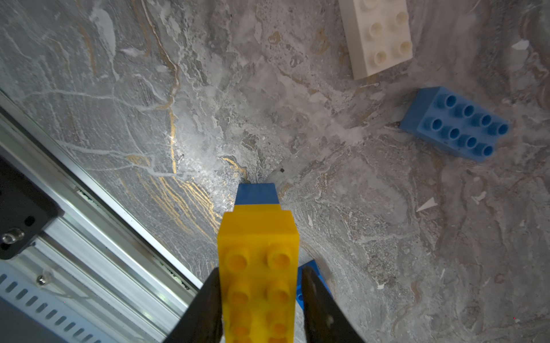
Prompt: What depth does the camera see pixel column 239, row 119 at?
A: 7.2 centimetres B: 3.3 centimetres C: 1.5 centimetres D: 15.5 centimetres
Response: D

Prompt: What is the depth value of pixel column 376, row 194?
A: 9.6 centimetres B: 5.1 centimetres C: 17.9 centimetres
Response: C

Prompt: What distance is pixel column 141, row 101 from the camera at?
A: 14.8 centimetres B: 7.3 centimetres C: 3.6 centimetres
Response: A

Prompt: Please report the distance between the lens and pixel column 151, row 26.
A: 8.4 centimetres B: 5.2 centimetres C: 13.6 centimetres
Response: C

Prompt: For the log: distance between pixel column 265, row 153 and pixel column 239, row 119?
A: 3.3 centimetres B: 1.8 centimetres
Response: A

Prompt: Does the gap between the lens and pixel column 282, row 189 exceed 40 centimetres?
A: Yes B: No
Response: B

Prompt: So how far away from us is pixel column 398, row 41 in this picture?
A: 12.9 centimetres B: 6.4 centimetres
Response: A

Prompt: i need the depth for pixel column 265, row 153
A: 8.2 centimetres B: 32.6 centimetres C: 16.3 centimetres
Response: C

